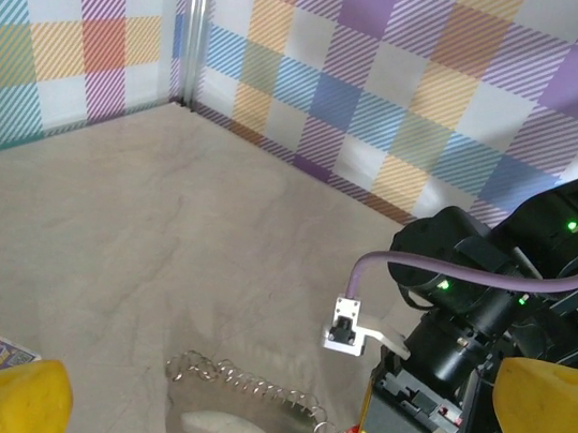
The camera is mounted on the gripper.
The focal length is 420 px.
Q1. What's farther from the viewpoint: pixel (319,113) or pixel (381,426)?
A1. Pixel (319,113)

Q2. What's farther from the viewpoint: pixel (217,236) or pixel (193,377)?
A2. Pixel (217,236)

Q3. What's farther from the viewpoint: pixel (542,172) or pixel (330,401)?
A3. Pixel (542,172)

Q4. Find the distance between pixel (26,332) and the camera.
A4. About 40.3 centimetres

